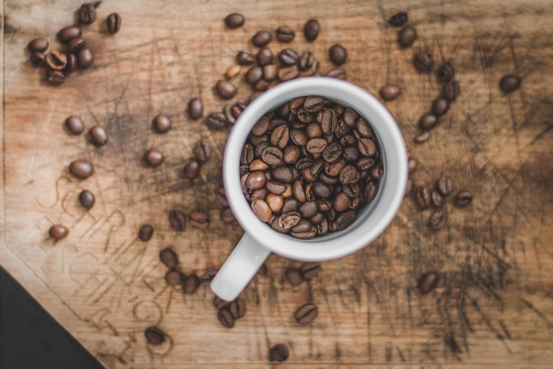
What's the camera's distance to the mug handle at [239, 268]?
32.2cm from the camera.
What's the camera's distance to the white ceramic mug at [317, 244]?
33.1cm from the camera.
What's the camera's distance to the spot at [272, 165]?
35.0cm from the camera.
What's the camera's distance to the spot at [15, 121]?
39.9cm from the camera.
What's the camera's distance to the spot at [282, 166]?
35.2cm from the camera.
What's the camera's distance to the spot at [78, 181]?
39.8cm from the camera.
